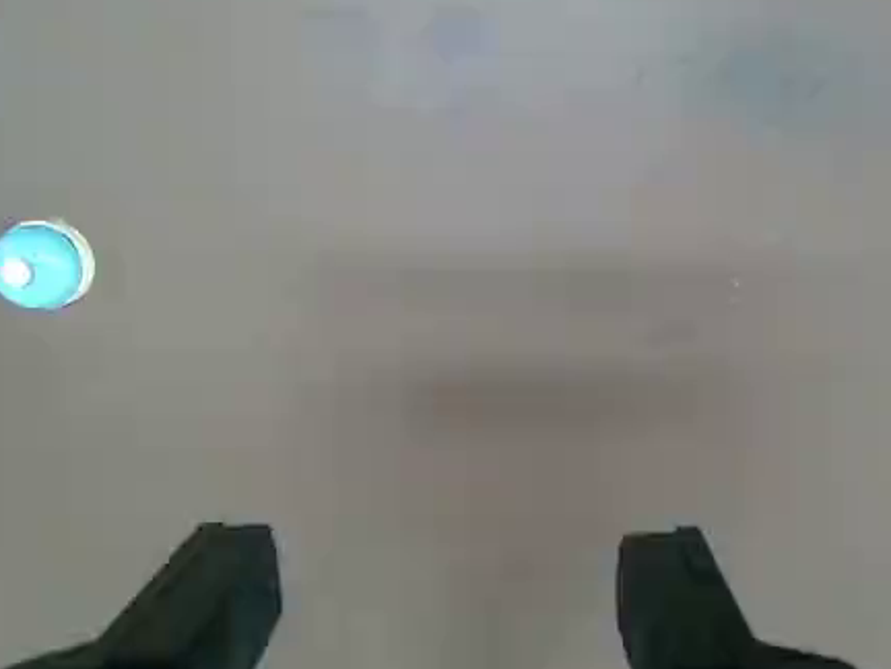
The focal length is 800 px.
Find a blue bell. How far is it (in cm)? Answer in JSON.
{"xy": [42, 263], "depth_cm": 54.0}
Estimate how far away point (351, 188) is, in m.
0.558
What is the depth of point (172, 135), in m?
0.551
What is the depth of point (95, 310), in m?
0.579
